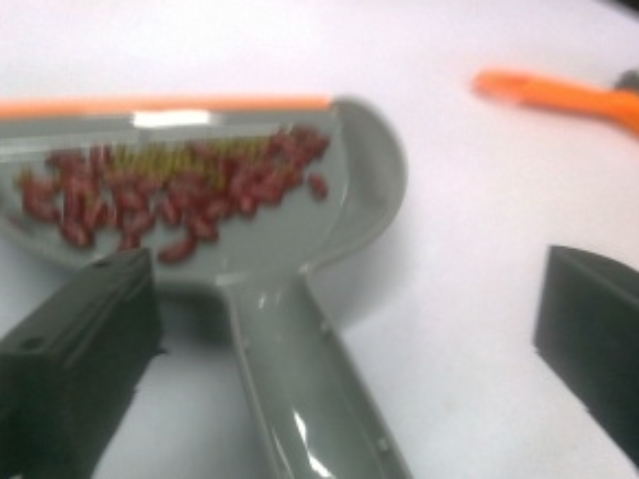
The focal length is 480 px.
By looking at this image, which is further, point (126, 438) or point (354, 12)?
point (354, 12)

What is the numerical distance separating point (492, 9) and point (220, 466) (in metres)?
0.504

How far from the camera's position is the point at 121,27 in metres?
0.309

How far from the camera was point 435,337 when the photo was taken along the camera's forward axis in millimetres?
183

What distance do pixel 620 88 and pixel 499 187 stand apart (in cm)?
18.9

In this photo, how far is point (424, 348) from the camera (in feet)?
0.585

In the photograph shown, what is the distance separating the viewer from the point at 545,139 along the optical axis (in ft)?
1.022

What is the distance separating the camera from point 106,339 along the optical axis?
0.071 metres

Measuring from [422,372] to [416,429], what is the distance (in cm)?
2.2

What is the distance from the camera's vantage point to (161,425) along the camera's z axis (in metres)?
0.139

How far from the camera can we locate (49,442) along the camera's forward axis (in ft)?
0.200

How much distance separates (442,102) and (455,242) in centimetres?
13.5

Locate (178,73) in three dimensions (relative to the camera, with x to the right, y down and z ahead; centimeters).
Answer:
(-8.4, -9.9, 28.3)

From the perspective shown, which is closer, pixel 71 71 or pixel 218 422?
pixel 218 422

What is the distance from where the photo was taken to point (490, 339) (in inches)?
7.37

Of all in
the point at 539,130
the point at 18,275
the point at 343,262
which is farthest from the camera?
the point at 539,130

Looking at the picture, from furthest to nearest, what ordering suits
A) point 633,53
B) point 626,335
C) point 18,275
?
point 633,53, point 18,275, point 626,335

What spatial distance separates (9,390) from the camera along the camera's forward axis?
59mm

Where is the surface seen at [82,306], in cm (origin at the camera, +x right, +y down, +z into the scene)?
(-3.6, 1.0, 7.0)

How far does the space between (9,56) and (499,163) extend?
0.937 feet

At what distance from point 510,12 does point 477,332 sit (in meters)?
0.429

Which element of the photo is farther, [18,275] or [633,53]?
[633,53]

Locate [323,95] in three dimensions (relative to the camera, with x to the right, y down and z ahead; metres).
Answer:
(0.002, -0.089, 0.297)
